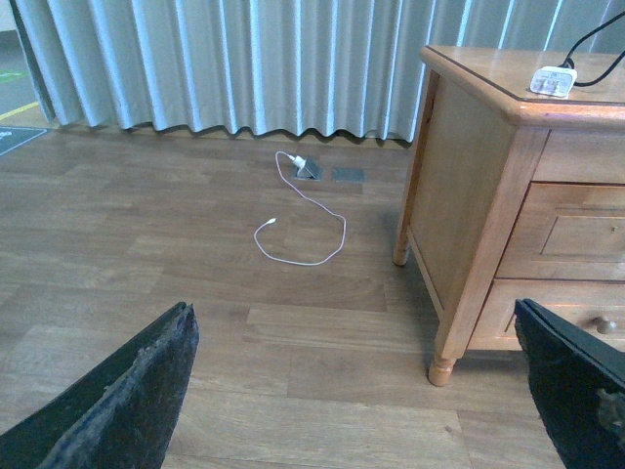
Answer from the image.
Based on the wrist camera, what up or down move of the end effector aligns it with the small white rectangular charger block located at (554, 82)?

up: 0.9 cm

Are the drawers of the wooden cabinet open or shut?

Shut

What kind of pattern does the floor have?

Wood-grain planks

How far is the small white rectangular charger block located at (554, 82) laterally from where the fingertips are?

right: 25.1 cm

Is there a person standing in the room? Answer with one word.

No

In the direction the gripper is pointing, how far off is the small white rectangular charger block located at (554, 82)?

36.4 cm

